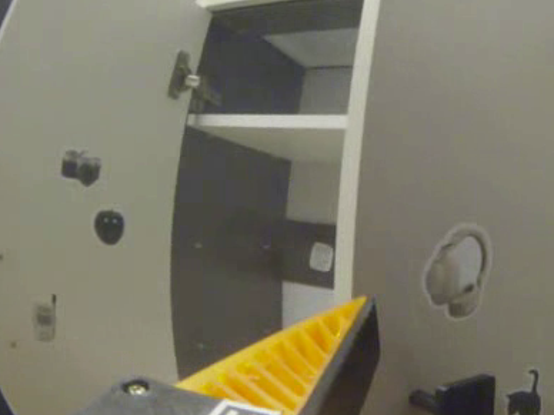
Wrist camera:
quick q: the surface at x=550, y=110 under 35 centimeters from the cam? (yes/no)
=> Yes
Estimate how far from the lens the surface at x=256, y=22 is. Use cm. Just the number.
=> 51.7
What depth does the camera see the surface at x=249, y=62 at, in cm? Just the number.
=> 59.6
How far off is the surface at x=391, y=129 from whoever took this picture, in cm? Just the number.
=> 17.2
